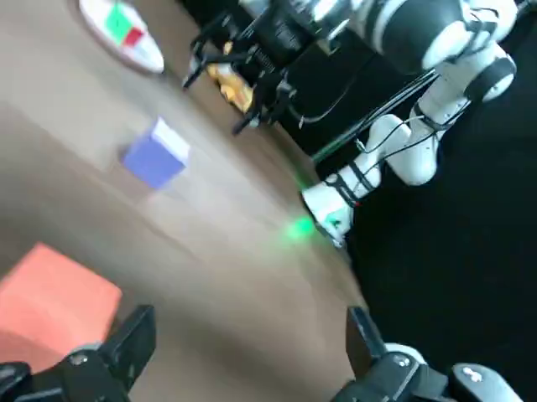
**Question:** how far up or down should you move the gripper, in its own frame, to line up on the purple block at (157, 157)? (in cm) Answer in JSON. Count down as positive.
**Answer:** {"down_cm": -7.9}

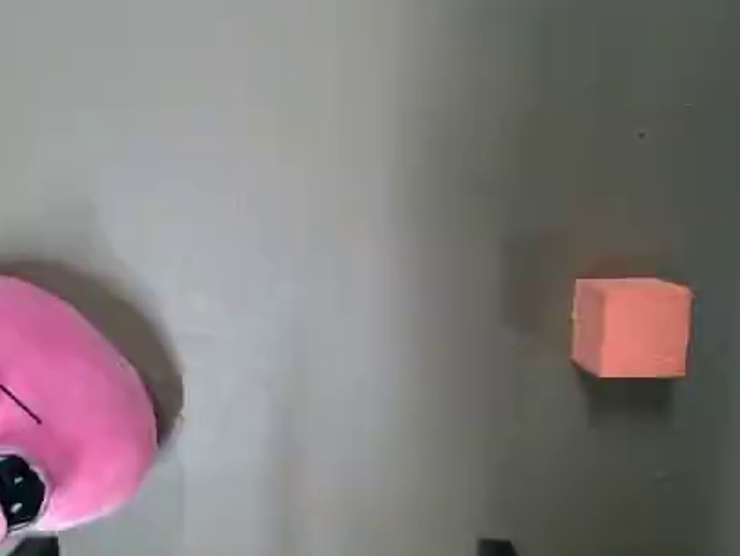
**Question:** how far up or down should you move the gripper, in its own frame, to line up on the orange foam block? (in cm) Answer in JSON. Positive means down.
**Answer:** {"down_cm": -0.8}

